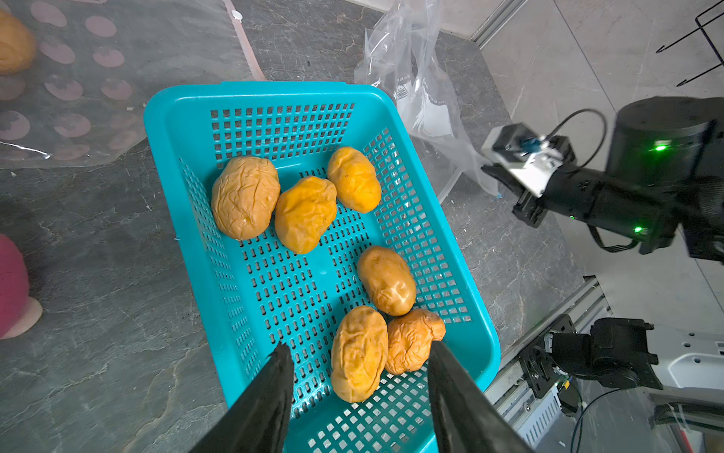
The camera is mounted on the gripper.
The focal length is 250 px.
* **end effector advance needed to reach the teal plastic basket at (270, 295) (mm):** 157
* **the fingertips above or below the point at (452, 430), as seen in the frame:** above
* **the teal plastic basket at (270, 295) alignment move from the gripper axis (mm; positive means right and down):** [-103, 116]
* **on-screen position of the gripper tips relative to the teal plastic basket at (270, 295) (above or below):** below
